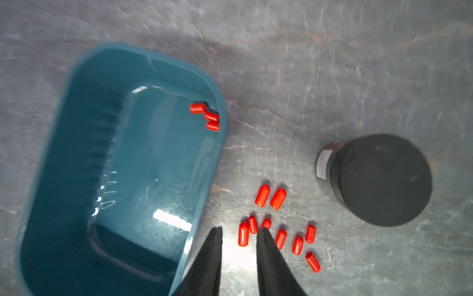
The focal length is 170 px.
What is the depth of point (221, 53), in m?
0.209
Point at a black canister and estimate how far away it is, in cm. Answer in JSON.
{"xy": [383, 179], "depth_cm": 13.0}
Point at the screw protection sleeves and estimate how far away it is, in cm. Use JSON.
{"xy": [262, 195], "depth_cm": 18.9}
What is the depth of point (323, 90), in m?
0.194
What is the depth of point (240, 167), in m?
0.202
